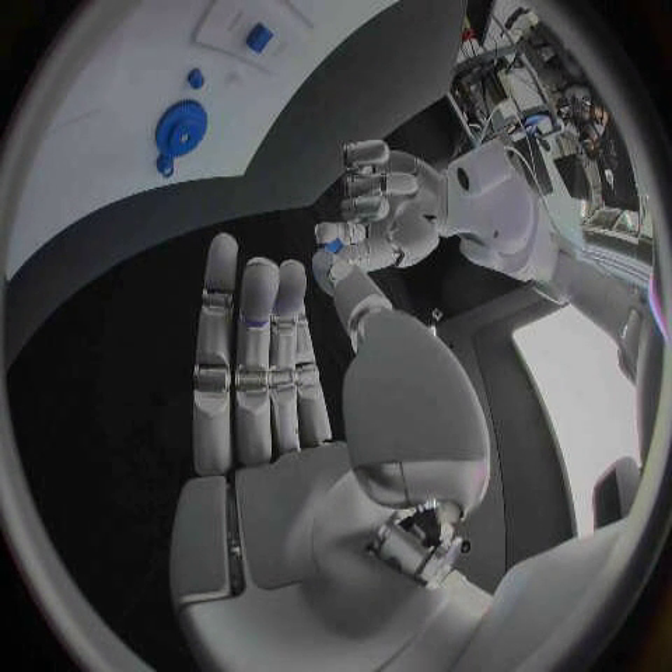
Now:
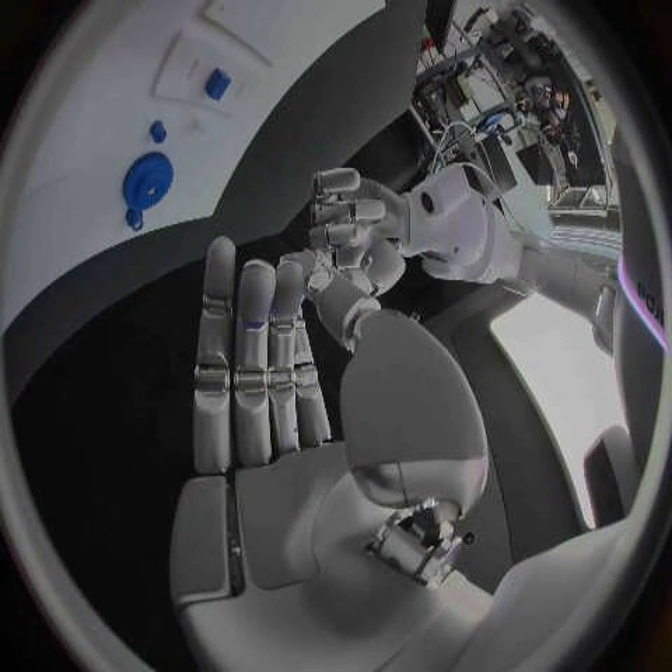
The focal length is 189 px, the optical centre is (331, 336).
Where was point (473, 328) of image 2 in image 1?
[495, 333]
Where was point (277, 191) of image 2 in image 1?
[310, 159]
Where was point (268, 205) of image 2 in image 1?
[299, 173]
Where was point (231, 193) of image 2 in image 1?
[264, 154]
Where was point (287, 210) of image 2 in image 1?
[318, 182]
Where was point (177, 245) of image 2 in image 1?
[205, 201]
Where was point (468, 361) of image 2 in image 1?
[486, 367]
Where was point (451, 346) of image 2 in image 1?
[471, 348]
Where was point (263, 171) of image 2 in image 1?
[298, 136]
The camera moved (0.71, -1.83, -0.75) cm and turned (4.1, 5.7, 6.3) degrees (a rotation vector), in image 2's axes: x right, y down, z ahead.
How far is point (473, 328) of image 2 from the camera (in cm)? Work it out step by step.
In image 1: (495, 333)
Lens distortion: too large to triangulate
Estimated depth ≈ 219.9 cm
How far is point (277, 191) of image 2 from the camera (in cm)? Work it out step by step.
In image 1: (310, 159)
Lens distortion: too large to triangulate
Estimated depth ≈ 39.0 cm
